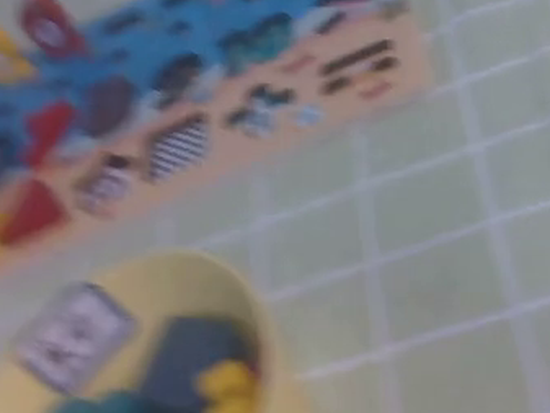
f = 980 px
depth of the spot at (x=224, y=180)
Measure in metres.
0.427
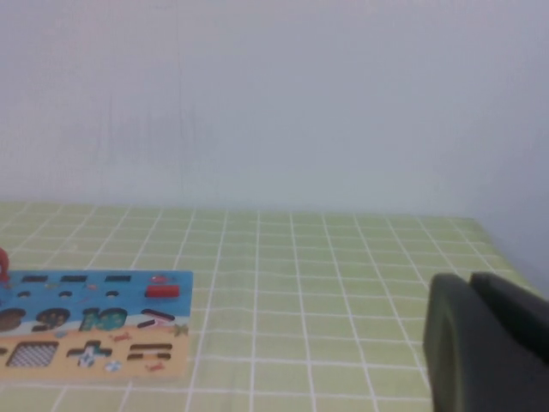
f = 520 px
depth of the board at (x=85, y=295)
Measure in metres.
0.520
